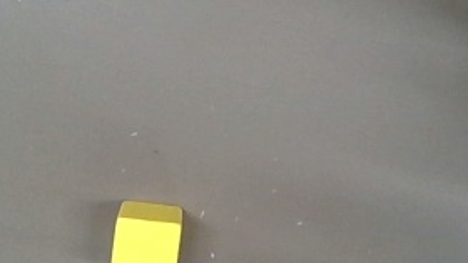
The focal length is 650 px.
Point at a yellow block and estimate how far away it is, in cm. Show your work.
Position in the image: (146, 247)
Edges: (113, 238), (180, 246)
Size in pixels = sqrt((180 - 113)**2 + (246 - 238)**2) = 67 px
Physical size ~ 5.1 cm
Depth = focal length * physical size / size in pixels = 650 * 5.1 / 67 = 49.5 cm
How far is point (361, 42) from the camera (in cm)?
52.1
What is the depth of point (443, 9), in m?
0.517
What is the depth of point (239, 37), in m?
0.521
